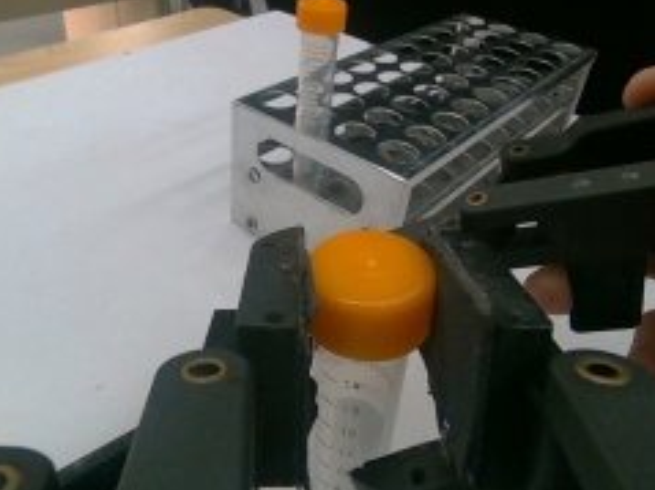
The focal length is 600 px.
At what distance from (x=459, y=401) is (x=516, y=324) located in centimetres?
1.6

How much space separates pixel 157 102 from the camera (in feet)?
1.467

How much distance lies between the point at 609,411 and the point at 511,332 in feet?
0.050

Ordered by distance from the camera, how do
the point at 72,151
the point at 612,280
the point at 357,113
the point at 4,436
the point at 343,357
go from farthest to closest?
1. the point at 72,151
2. the point at 357,113
3. the point at 4,436
4. the point at 612,280
5. the point at 343,357

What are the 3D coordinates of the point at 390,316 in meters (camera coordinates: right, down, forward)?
(0.010, 0.011, 0.092)

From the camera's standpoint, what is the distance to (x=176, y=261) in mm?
306

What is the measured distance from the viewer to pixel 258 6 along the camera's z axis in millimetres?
1585

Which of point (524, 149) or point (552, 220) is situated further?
point (524, 149)

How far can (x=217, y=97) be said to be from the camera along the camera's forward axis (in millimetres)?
463

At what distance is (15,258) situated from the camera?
295mm

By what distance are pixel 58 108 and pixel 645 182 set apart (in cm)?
39.9

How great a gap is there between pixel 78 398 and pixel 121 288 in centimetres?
6.7

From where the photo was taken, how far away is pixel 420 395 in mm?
256

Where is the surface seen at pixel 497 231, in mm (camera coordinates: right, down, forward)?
(41, -3, 146)

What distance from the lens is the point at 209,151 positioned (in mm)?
398

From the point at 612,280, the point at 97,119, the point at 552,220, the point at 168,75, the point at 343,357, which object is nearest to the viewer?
the point at 343,357

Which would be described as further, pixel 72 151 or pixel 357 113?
pixel 72 151

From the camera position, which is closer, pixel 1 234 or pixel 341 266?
pixel 341 266

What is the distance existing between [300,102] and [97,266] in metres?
0.130

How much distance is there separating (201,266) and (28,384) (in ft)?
0.332

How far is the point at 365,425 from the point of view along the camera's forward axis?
0.102 m

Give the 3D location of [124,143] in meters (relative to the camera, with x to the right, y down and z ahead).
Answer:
(-0.135, -0.067, 0.395)

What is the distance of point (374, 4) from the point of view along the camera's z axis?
130.9cm
